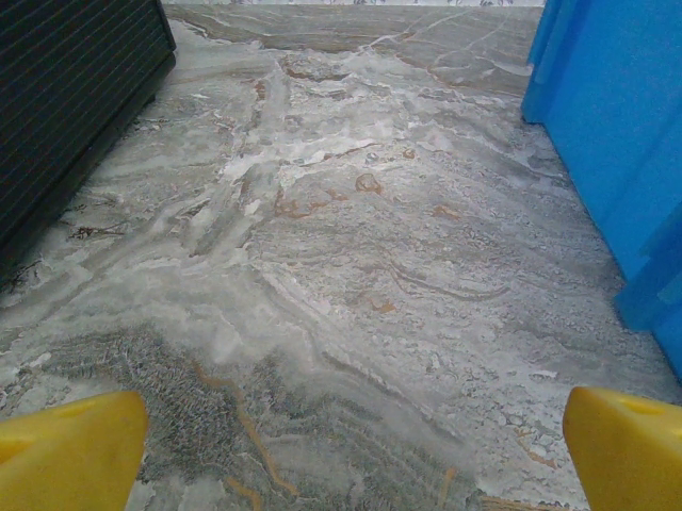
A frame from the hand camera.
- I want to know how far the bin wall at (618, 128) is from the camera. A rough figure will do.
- 17 centimetres
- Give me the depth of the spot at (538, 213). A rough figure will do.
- 21 centimetres
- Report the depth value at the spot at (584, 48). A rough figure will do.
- 20 centimetres
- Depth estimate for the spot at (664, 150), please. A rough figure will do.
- 15 centimetres
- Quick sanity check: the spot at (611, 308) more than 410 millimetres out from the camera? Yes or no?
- no
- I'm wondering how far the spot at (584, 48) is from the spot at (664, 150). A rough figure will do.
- 8 centimetres
